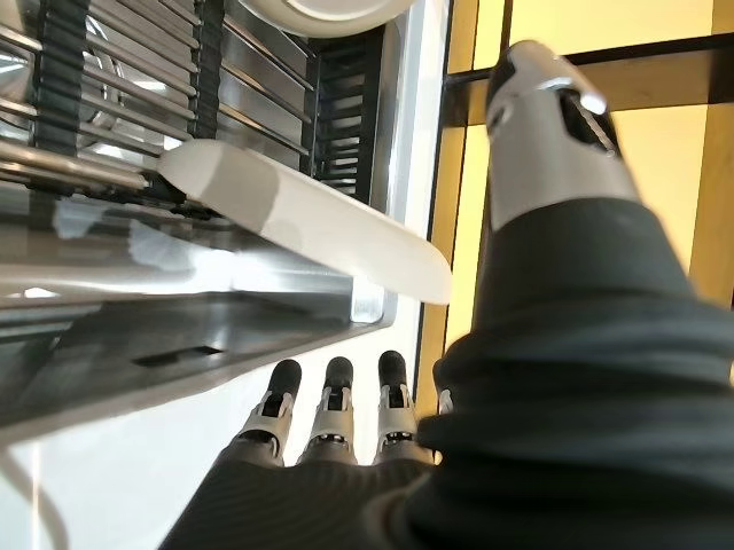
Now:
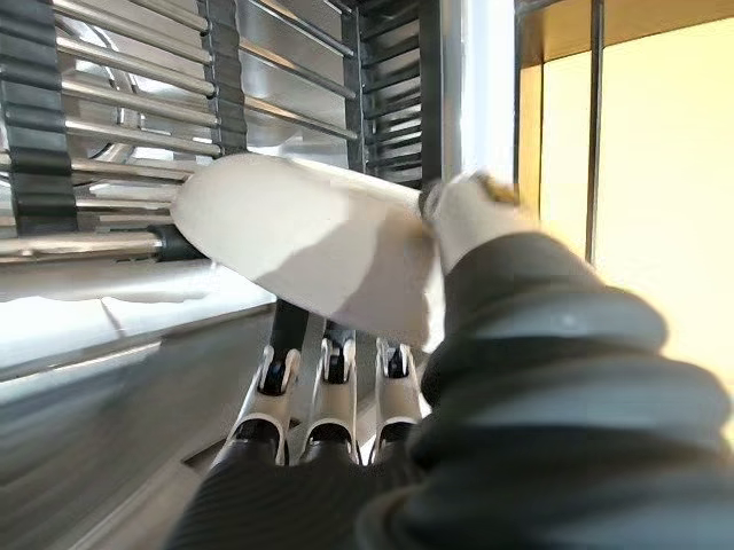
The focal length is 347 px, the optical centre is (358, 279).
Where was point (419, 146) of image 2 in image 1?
[355, 169]
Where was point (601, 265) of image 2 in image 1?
hidden
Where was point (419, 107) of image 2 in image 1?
[358, 139]
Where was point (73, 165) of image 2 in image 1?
[80, 126]
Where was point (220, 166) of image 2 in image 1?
[197, 142]
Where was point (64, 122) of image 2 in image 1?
[80, 93]
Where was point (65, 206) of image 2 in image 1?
[68, 153]
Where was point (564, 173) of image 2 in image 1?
[471, 212]
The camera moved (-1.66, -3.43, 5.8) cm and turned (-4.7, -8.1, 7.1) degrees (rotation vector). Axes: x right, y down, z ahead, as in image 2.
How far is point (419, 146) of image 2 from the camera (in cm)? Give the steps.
Same point in image 1: (355, 169)
Lens distortion: small
Corrected for the turn = (355, 169) rotated by (4.7, 8.1, -7.1) degrees = (389, 134)
Disparity in x = 389 − 419 = -30 px
Pixels from centre = 389 − 358 = 31 px
Depth = (focal length × move right − pixels from centre × move ahead) ÷ disparity = (347 × (-1.66) − 31 × 5.8) ÷ (-30) = (-576.02 − 179.8) ÷ (-30) = -755.82 ÷ (-30) = 25.2 cm
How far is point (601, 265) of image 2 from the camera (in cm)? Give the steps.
Same point in image 1: hidden, so can't triangulate
Depth by eye ≈ 33.7 cm
